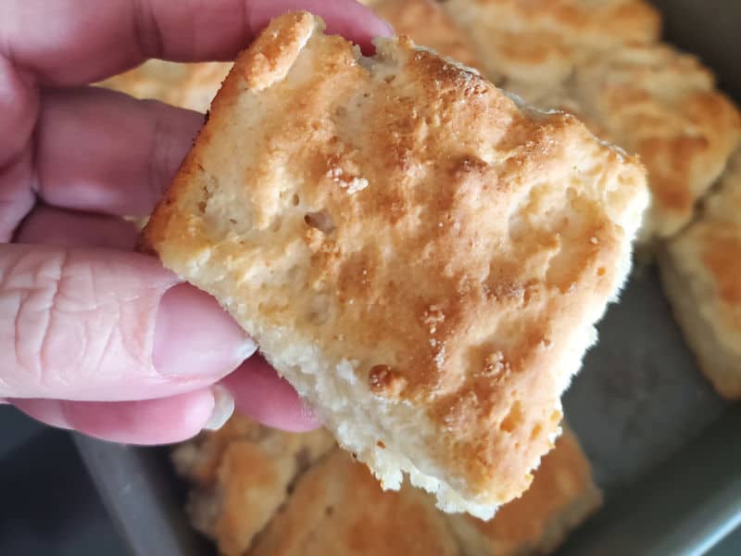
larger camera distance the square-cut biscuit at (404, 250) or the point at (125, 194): the point at (125, 194)
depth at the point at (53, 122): 20.5cm
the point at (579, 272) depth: 14.7cm
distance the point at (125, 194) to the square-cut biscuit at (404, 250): 8.4cm
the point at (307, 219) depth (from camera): 14.7cm
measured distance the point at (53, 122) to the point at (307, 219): 8.1cm
